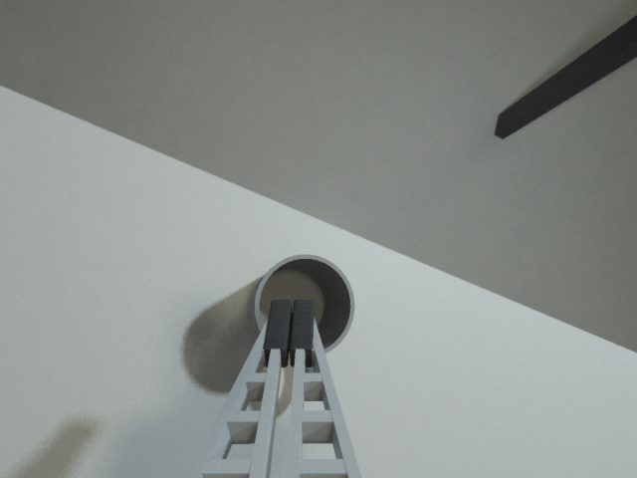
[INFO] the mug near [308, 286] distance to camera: 288 millimeters
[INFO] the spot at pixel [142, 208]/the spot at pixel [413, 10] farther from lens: the spot at pixel [413, 10]
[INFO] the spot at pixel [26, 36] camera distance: 919 millimeters
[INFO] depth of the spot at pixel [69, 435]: 229 millimeters
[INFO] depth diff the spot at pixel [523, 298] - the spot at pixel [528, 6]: -313 millimeters
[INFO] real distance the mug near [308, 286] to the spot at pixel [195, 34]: 1113 millimeters
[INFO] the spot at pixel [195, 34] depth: 1046 millimeters
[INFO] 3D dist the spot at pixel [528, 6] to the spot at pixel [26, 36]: 1951 millimeters
